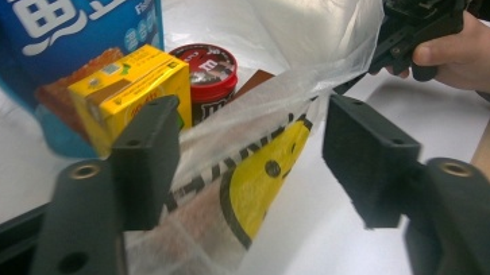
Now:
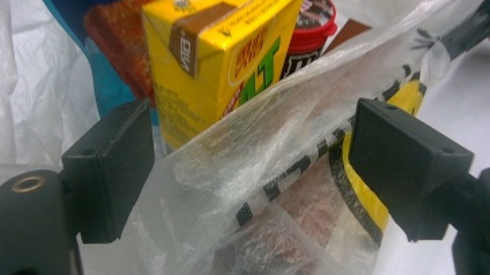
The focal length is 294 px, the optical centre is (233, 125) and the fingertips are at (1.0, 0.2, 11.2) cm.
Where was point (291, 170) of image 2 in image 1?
[188, 190]
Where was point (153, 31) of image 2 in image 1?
[77, 101]
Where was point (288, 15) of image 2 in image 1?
[178, 81]
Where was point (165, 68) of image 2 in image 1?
[90, 123]
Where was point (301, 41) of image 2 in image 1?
[206, 93]
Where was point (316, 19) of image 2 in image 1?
[218, 76]
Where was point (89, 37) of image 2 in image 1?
[40, 103]
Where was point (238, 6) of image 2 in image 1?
[132, 81]
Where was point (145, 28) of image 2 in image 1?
[73, 99]
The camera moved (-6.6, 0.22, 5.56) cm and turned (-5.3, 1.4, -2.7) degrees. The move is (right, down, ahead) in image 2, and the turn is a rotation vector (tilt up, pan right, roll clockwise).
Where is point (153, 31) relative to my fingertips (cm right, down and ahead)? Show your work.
Match in image 1: (77, 101)
Lens distortion: small
Corrected for the turn = (77, 101) rotated by (5.3, -1.4, 2.7) degrees = (68, 65)
Shift in x = 68 - 153 = -85 px
Pixels from centre = 68 - 233 = -165 px
Depth = (focal length * move right - pixels from centre * move ahead) / shift = (294 * (-6.6) - (-165) * 5.56) / (-85) = (-1940.4 - (-917.4)) / (-85) = -1023 / (-85) = 12.0 cm
Right of the camera = (x - centre x) * depth / focal length = (153 - 233) * 12.0 / 294 = -3.3 cm
Down from the camera = (y - centre y) * depth / focal length = (31 - 125) * 12.0 / 294 = -3.8 cm
From the fingertips = (right, down, depth) - fingertips = (-3.3, -3.8, 12.0) - (1.0, 0.2, 11.2) = (-4.3, -4.0, 0.8) cm
Between the fingers? no
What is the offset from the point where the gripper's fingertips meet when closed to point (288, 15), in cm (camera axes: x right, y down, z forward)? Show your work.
Match in image 1: (178, 81)
Lens distortion: small
Corrected for the turn = (178, 81) rotated by (5.3, -1.4, 2.7) degrees = (172, 50)
Shift in x = 172 - 288 = -116 px
Pixels from centre = 172 - 233 = -61 px
Depth = (focal length * move right - pixels from centre * move ahead) / shift = (294 * (-6.6) - (-61) * 5.56) / (-116) = (-1940.4 - (-339.16)) / (-116) = -1601.24 / (-116) = 13.8 cm
Right of the camera = (x - centre x) * depth / focal length = (288 - 233) * 13.8 / 294 = 2.6 cm
Down from the camera = (y - centre y) * depth / focal length = (15 - 125) * 13.8 / 294 = -5.2 cm
From the fingertips = (right, down, depth) - fingertips = (2.6, -5.2, 13.8) - (1.0, 0.2, 11.2) = (1.6, -5.4, 2.6) cm
Between the fingers? no
